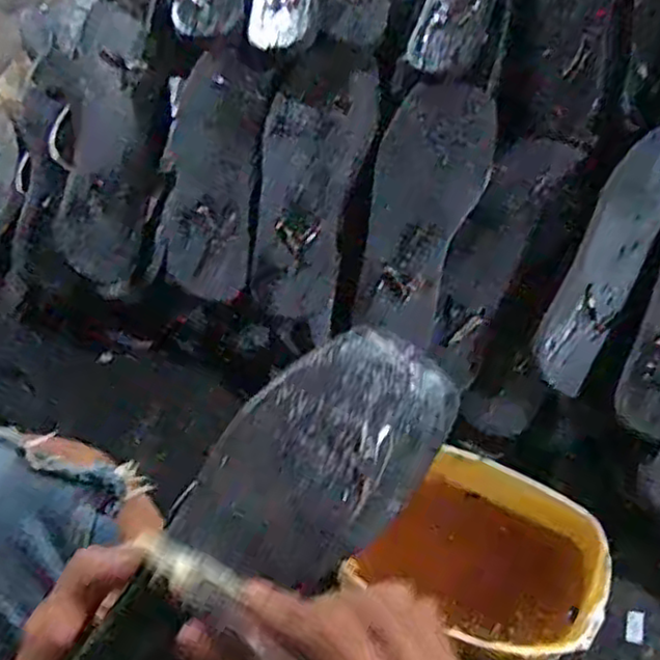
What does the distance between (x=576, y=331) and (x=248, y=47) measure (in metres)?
0.39

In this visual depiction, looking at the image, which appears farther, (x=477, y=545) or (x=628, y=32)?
(x=628, y=32)

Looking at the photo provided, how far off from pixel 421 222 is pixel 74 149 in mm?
313

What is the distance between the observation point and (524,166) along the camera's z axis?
25.22 inches

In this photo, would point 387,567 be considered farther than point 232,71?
No

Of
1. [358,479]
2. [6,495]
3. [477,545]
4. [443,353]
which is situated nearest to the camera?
[358,479]

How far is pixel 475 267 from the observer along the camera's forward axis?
624 mm

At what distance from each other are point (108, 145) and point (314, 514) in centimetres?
45.8

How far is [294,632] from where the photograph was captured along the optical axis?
253 millimetres

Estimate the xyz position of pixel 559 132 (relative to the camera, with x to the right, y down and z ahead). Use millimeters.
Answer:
(203, -172, 640)

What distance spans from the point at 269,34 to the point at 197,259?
0.724ft

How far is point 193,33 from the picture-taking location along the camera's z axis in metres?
0.69

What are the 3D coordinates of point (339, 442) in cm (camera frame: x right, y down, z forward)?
(0.5, 5.3, 33.1)

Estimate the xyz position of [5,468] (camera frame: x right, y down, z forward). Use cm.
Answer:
(-20.8, 9.0, 45.6)

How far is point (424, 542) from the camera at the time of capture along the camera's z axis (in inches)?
21.39

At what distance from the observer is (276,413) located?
1.073 feet

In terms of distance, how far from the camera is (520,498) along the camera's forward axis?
53.3cm

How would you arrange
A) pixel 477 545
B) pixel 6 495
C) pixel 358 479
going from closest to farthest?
pixel 358 479 < pixel 6 495 < pixel 477 545

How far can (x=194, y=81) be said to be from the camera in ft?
2.20

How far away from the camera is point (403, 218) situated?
635 mm

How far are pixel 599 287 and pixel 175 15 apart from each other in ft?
1.51

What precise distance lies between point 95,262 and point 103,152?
0.331 feet

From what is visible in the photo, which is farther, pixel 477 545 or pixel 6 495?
pixel 477 545
